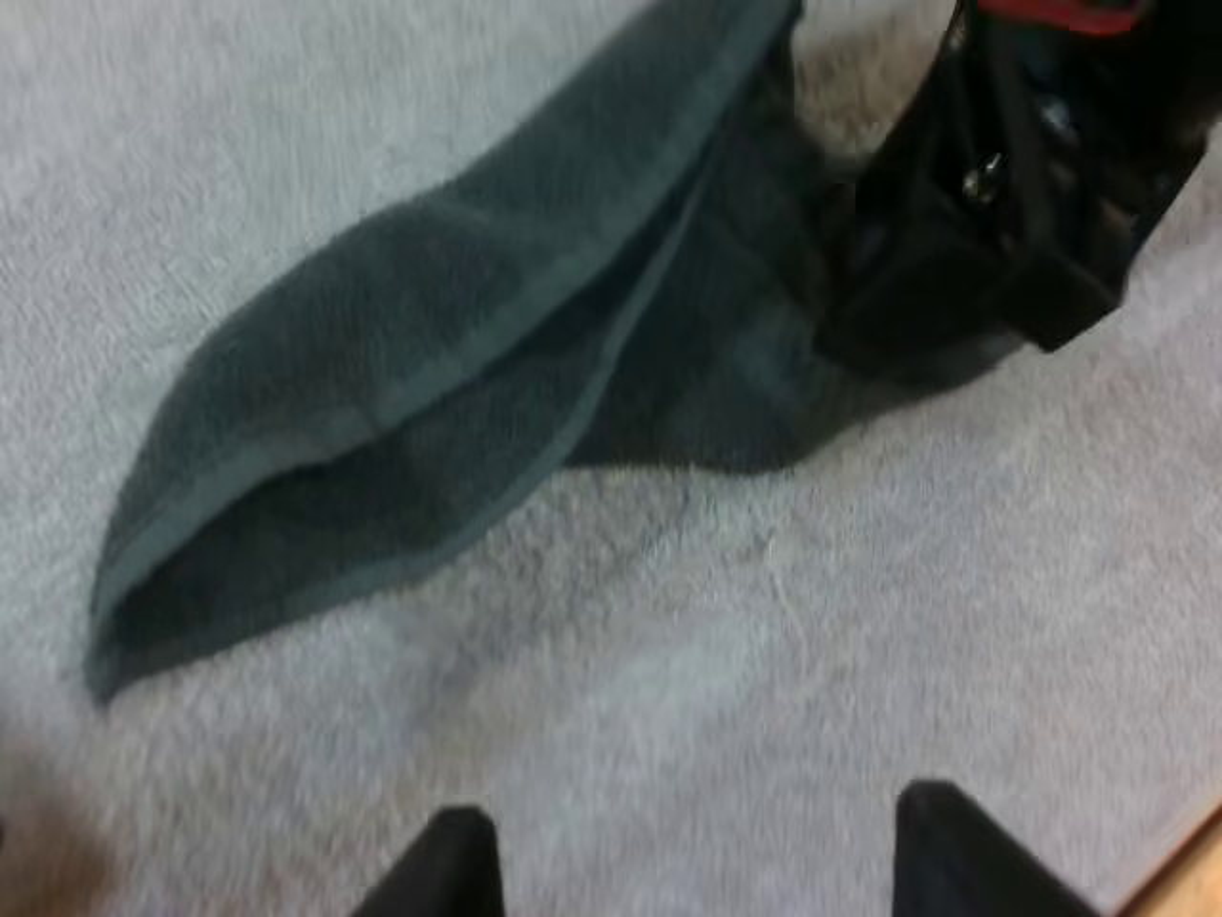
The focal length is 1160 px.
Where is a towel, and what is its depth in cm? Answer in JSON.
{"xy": [604, 297], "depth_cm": 30.7}
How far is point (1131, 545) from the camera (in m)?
0.332
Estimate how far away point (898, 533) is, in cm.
32.0
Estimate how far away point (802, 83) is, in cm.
34.7
